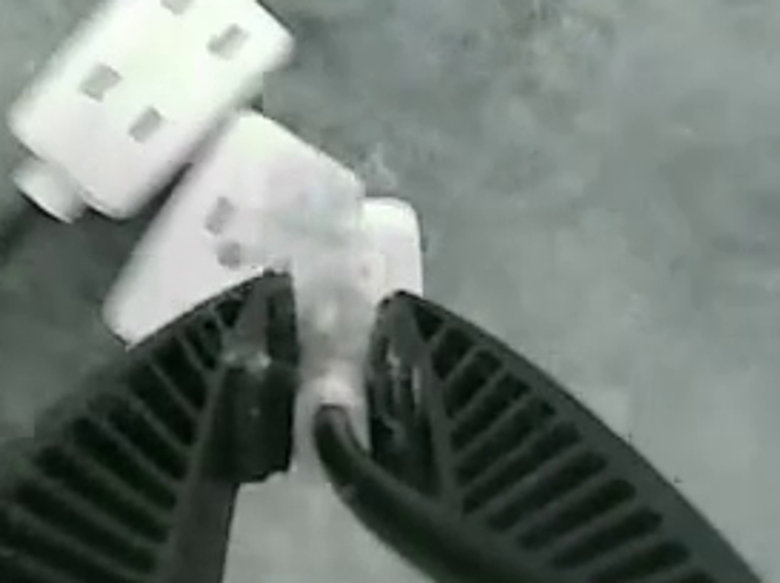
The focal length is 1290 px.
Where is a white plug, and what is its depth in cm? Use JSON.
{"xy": [181, 44], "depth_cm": 24.4}
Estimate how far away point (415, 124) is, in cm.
26.4
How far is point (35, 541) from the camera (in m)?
0.097
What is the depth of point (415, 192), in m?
0.264
